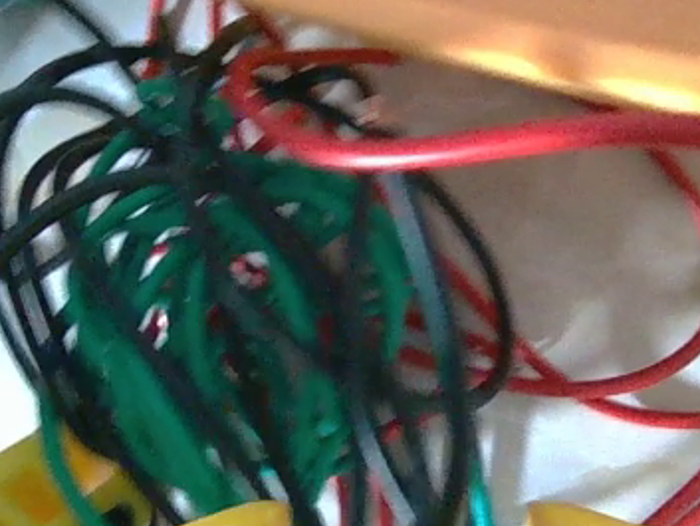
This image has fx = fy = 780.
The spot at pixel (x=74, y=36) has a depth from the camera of 19.4 centimetres.
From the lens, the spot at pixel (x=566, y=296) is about 15.3 centimetres away.
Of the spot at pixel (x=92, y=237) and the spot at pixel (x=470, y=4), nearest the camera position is the spot at pixel (x=92, y=237).
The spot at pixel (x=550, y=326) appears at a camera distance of 15.4 centimetres.
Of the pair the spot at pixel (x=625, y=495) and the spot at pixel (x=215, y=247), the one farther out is the spot at pixel (x=625, y=495).
